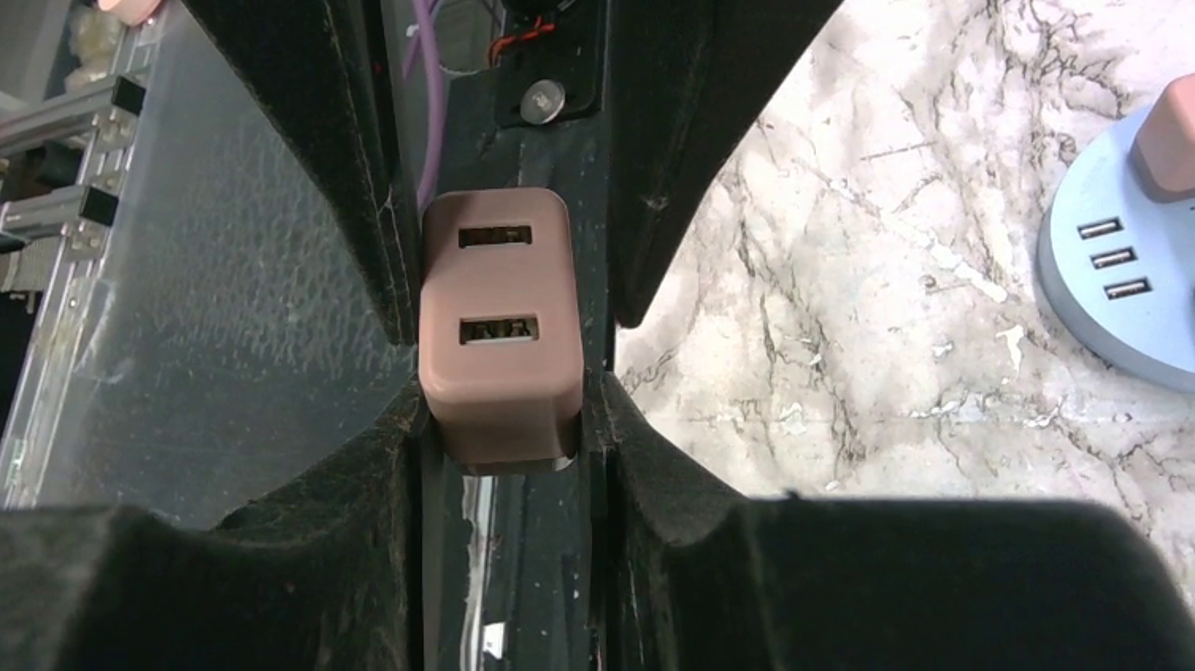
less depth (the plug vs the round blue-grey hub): the plug
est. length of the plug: 5 cm
